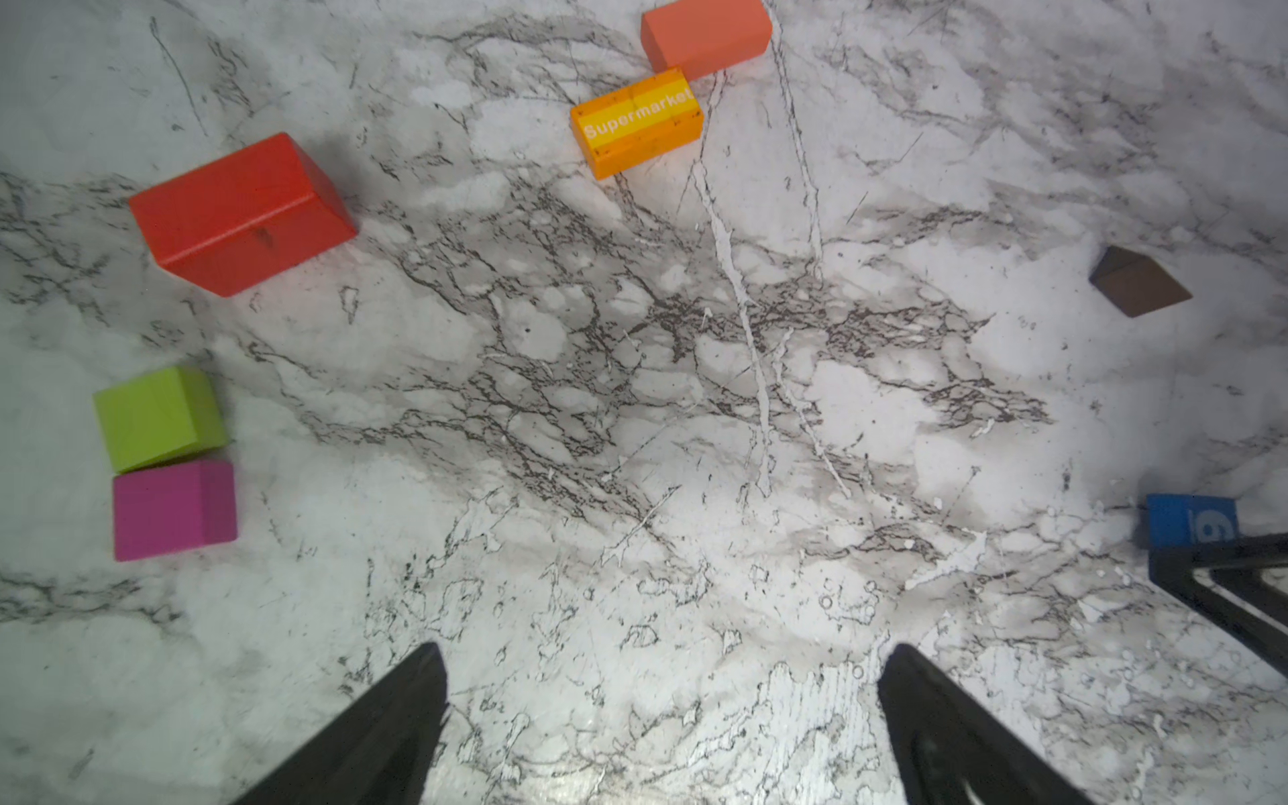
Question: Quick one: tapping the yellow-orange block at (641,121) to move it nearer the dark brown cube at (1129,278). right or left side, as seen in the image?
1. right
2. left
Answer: 2

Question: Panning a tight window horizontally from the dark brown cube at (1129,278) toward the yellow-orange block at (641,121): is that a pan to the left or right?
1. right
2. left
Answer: 2

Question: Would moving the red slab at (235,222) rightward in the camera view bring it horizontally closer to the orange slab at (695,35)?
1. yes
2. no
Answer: 1

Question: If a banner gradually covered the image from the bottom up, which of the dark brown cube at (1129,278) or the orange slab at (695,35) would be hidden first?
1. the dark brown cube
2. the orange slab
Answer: 1

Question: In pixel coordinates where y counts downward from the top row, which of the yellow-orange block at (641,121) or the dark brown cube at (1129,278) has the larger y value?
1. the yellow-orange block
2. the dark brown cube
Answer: 2

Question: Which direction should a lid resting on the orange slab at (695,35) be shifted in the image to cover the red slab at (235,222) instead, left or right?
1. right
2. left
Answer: 2

